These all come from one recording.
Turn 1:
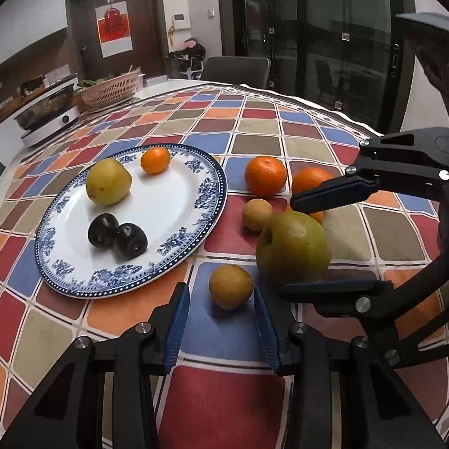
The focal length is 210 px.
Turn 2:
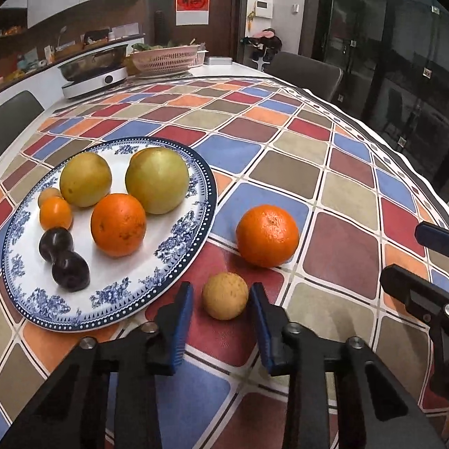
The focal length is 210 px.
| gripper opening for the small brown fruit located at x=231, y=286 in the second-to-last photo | 0.027 meters. |
